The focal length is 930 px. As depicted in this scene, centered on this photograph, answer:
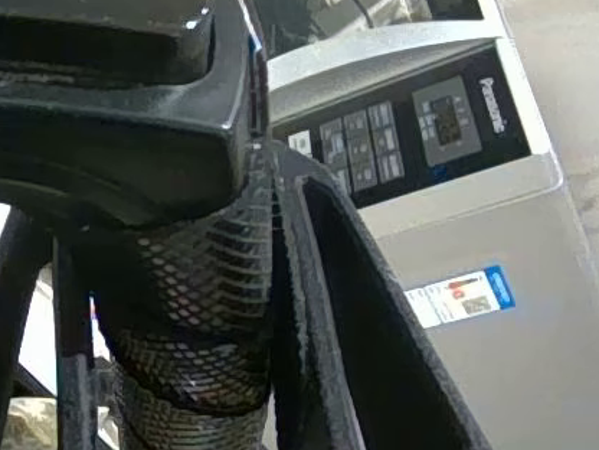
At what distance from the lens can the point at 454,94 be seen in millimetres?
580

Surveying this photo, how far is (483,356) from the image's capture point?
68.8 centimetres

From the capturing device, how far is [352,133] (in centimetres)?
60.5

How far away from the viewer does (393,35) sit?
605mm

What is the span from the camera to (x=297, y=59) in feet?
2.079
